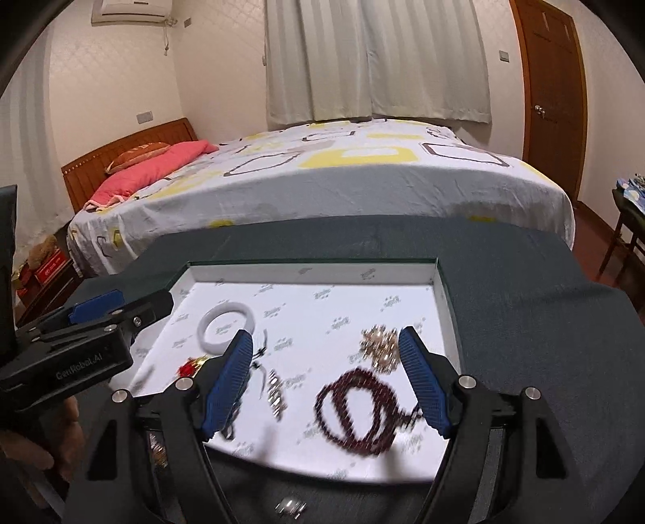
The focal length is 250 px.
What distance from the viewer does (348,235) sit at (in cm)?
40.4

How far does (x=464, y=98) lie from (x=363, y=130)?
978 millimetres

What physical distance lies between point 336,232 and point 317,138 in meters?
0.712

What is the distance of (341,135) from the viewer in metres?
0.917

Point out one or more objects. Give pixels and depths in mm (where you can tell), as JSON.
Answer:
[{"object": "bangle", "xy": [229, 308]}, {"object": "dark red bead bracelet", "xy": [350, 377]}, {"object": "gold pearl brooch", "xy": [381, 348], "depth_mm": 205}]

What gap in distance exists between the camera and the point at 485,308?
0.222 m

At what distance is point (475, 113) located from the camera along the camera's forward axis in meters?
1.257

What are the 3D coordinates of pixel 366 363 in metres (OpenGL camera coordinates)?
(0.035, -0.080, -0.200)

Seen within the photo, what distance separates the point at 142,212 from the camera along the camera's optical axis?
61.4cm

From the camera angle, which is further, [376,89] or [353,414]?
[376,89]

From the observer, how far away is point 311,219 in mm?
473

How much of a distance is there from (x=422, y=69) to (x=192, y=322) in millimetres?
1859

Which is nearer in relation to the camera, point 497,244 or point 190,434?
point 190,434

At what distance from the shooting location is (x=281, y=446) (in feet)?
0.488

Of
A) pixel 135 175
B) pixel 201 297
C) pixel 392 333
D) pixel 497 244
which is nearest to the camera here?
pixel 392 333

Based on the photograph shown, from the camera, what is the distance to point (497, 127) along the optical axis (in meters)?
1.310

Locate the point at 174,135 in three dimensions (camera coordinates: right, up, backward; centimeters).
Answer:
(-130.9, 116.5, -160.3)

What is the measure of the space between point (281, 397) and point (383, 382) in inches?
3.30
